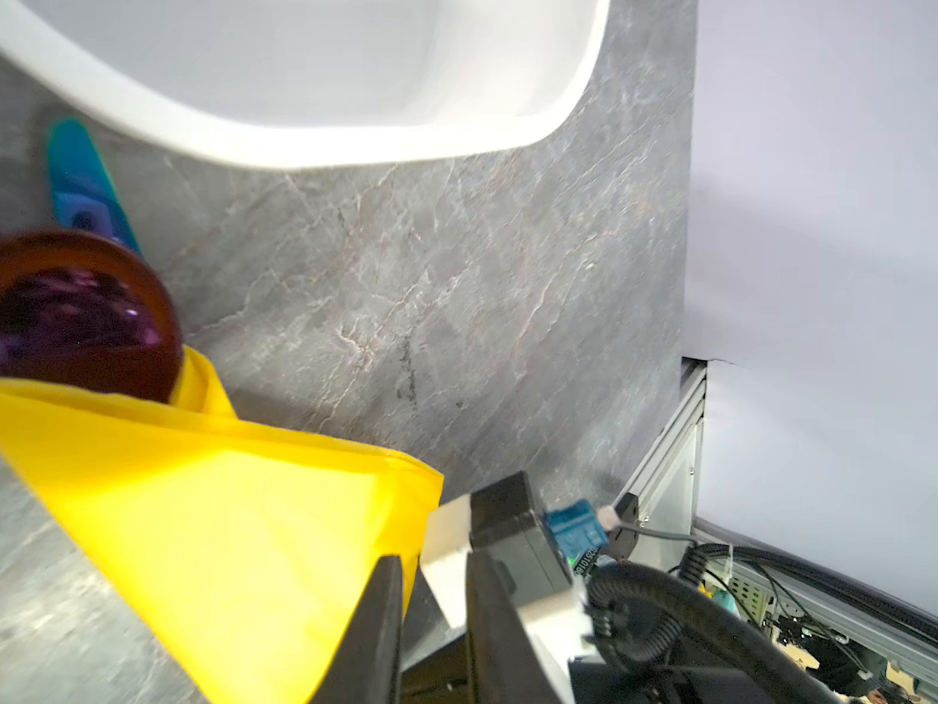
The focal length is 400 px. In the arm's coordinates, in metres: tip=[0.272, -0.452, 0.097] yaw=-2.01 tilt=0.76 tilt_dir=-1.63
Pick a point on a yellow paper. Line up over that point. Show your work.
Yellow paper: pixel (235, 523)
Where the gripper would land: (297, 472)
Offset right in the picture ≈ -0.022 m
Offset up in the picture ≈ -0.010 m
Picture right, in the arm's axes = (cos(yaw), sin(yaw)) = (cos(-2.01), sin(-2.01)) = (-0.425, -0.905)
Picture up, in the arm's axes = (-sin(yaw), cos(yaw)) = (0.905, -0.425)
Move = offset right × picture right + offset up × picture up = -0.022 × (-0.425, -0.905) + (-0.010) × (0.905, -0.425) = (0.000, 0.024) m
New position = tip + move = (0.272, -0.452) + (0.000, 0.024) = (0.272, -0.428) m
Distance to move = √(0.000² + 0.024²) = 0.024 m
Lined up before the move (within 0.02 m)? 0.024 ≥ 0.02, so no
